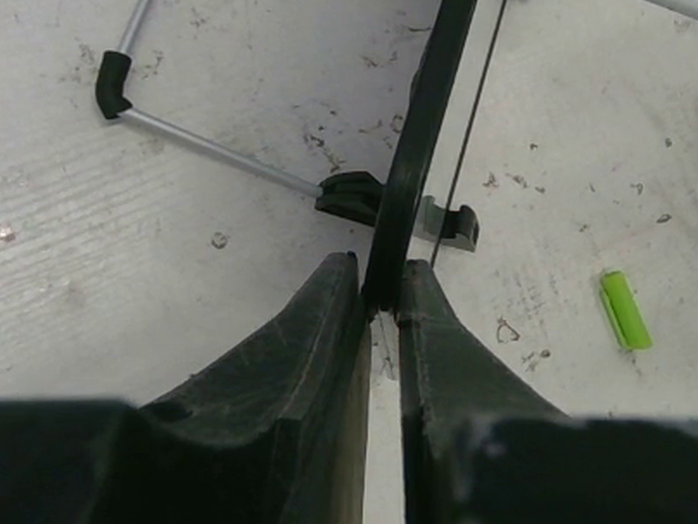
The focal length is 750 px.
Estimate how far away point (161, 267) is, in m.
0.292
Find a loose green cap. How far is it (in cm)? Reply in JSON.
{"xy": [622, 310], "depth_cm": 38.3}
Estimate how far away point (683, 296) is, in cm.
41.1
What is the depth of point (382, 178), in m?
0.341
